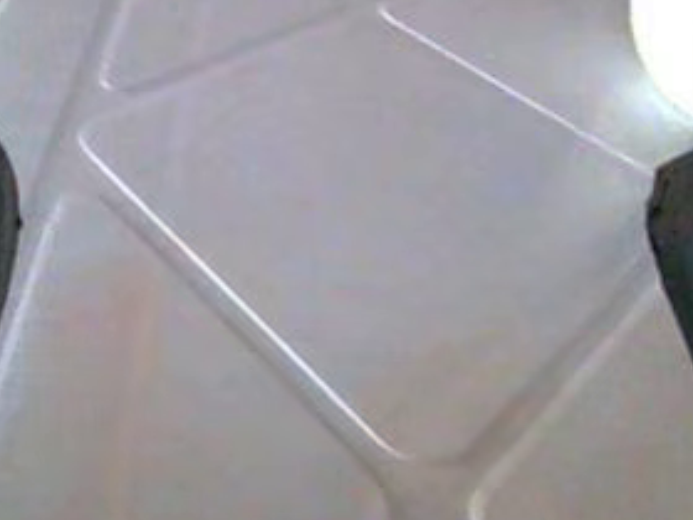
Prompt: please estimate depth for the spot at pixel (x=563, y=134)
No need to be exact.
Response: approx. 231 mm

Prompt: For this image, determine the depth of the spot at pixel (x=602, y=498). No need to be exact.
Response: approx. 151 mm

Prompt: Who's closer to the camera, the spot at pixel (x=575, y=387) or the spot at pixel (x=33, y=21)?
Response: the spot at pixel (x=575, y=387)

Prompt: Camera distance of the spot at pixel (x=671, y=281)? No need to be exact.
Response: approx. 102 mm

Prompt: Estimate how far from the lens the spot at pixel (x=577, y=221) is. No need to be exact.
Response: approx. 205 mm

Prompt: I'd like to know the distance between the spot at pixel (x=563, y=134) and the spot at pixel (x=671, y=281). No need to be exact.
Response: approx. 134 mm

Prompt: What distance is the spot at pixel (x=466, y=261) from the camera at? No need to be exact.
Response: approx. 188 mm

